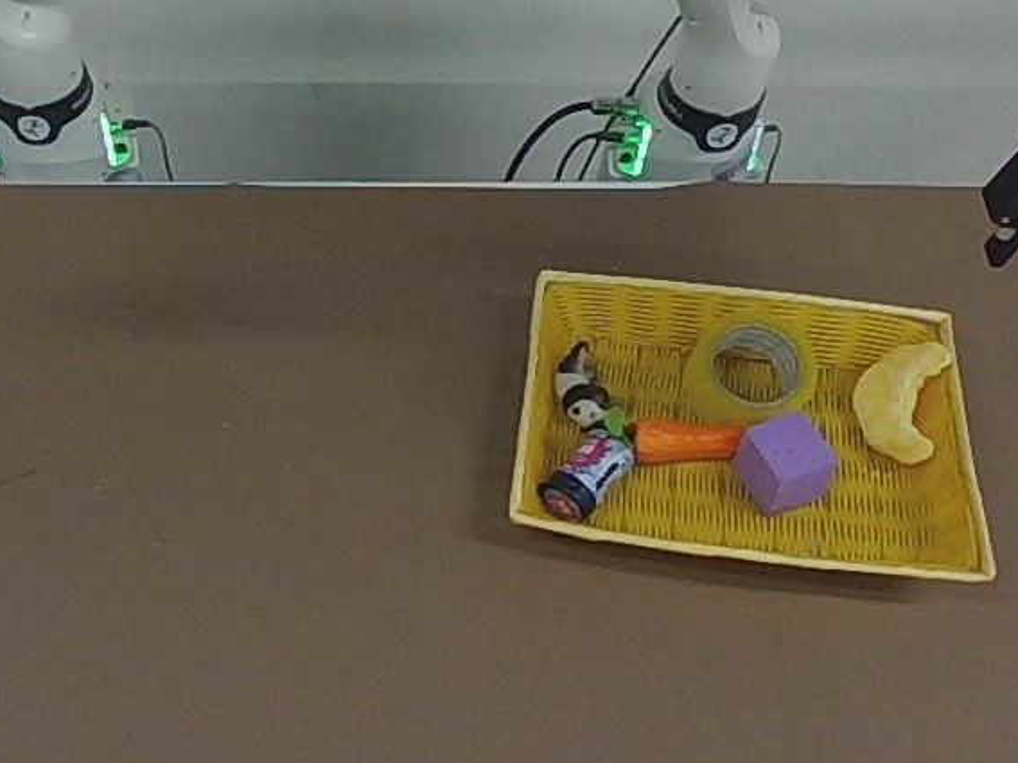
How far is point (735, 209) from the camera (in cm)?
122.0
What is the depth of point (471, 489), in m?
1.016
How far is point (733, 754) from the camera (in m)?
0.874
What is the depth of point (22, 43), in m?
1.211
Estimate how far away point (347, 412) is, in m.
1.070
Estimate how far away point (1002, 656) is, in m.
0.925
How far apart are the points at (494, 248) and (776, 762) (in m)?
0.583
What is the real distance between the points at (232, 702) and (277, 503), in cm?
18.8
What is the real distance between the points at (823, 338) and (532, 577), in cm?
38.4
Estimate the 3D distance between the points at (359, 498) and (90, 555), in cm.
24.5
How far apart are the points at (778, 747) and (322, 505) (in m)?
0.427
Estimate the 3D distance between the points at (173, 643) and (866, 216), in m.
0.876
